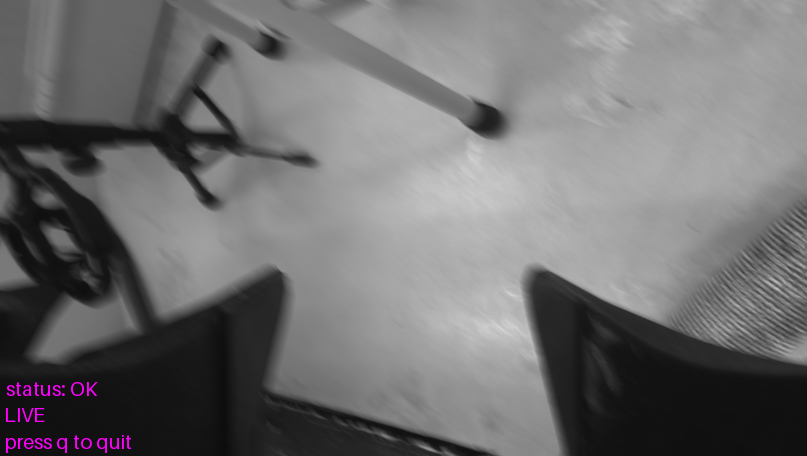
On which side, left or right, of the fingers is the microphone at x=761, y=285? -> right
